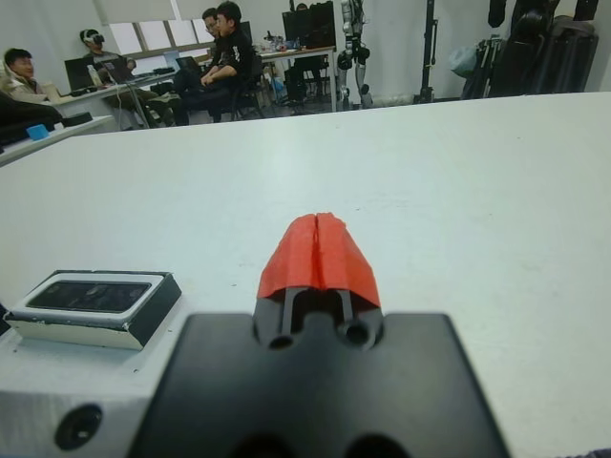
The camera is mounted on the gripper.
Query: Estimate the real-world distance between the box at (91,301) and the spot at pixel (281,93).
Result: roughly 11.2 ft
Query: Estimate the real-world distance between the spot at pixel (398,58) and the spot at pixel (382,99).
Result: roughly 1.2 ft
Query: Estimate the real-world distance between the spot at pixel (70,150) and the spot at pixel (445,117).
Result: roughly 2.7 ft
